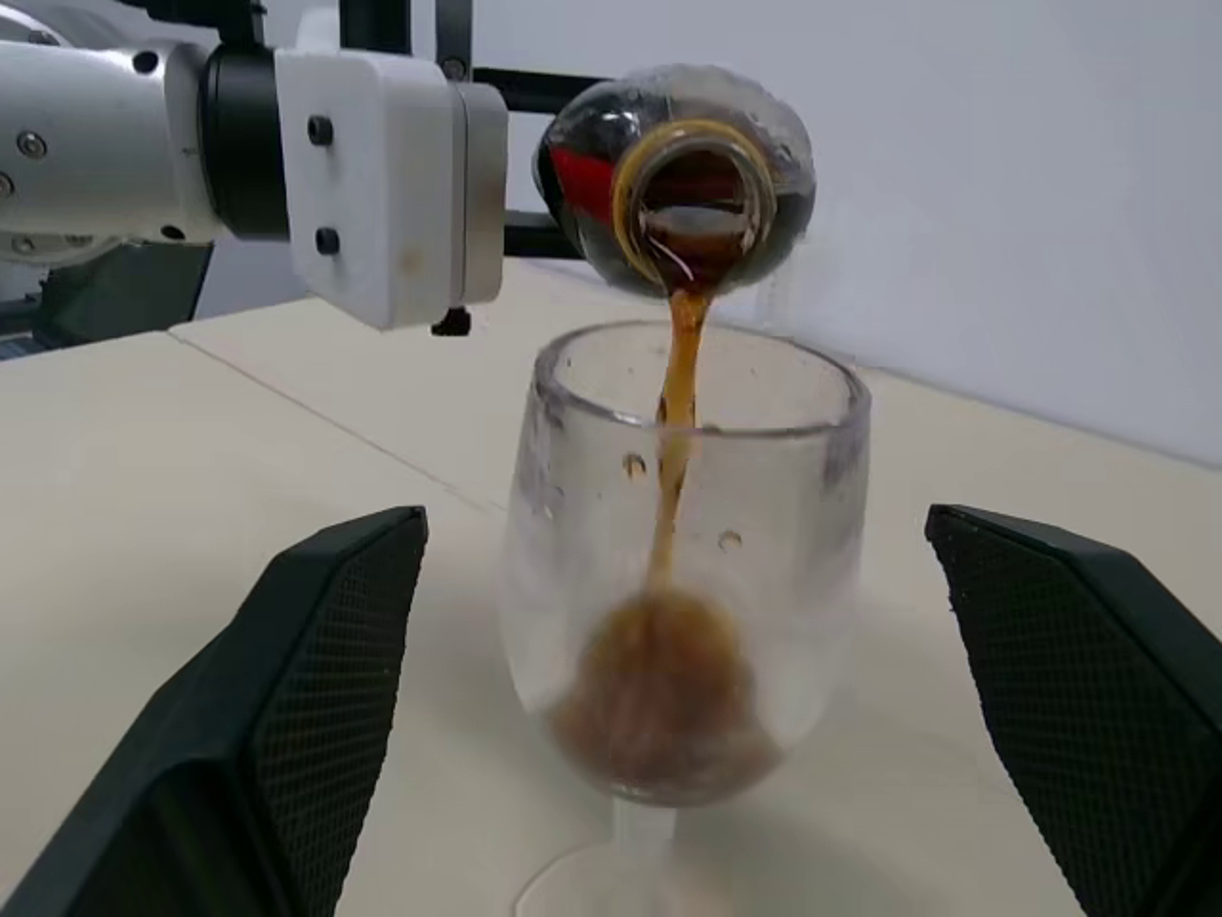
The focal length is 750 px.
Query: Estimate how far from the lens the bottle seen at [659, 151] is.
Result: 0.135 m
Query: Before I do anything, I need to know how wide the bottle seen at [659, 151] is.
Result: 0.041 m
